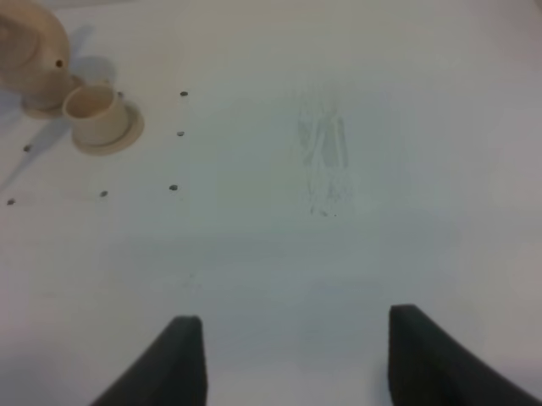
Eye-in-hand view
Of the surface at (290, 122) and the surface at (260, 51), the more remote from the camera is the surface at (260, 51).
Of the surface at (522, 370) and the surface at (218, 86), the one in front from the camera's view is the surface at (522, 370).
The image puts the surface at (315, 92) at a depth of 56 cm.
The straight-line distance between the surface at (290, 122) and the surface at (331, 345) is 25 cm.
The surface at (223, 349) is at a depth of 39 cm.
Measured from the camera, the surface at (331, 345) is 38 cm away.
